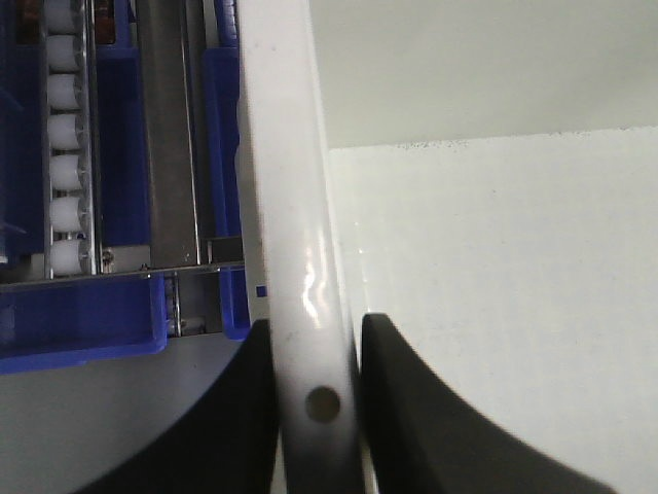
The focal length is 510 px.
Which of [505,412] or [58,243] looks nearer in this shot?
[505,412]

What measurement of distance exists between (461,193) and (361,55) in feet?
0.47

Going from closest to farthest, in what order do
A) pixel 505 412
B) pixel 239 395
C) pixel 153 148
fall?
pixel 239 395
pixel 505 412
pixel 153 148

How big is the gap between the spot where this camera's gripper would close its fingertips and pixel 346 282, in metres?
0.20

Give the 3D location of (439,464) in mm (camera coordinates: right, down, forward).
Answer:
(16, 31, 64)

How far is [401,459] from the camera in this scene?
8.1cm

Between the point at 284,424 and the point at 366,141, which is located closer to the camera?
the point at 284,424

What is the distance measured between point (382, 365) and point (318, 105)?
0.182 feet

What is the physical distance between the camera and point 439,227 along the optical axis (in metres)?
0.34

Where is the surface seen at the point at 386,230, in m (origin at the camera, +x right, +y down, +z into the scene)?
(0.045, 0.005, 0.332)

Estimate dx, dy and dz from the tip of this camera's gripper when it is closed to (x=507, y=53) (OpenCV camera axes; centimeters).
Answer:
(9.3, -11.3, 12.9)

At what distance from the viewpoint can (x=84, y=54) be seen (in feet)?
1.46

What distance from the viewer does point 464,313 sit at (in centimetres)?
32.5

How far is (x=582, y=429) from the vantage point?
0.32 metres

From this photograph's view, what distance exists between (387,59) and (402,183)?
4.47 inches

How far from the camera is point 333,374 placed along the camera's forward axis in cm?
9.3

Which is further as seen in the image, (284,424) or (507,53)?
(507,53)

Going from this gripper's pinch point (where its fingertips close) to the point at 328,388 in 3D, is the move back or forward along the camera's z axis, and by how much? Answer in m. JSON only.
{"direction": "back", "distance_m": 0.027}

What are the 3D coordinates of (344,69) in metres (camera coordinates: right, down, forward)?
(0.013, -0.072, 0.241)

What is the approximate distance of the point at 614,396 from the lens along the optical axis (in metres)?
0.33

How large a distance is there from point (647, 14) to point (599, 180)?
0.475ft

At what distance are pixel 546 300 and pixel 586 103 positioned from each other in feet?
0.42

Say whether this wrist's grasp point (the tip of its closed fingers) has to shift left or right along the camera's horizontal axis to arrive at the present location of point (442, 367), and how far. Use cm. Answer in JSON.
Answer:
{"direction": "right", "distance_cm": 6.6}

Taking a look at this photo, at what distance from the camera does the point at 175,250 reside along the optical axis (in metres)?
0.39

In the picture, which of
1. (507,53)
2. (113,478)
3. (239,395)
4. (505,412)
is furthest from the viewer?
(505,412)

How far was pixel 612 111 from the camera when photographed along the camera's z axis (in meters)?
0.34

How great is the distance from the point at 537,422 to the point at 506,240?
114mm
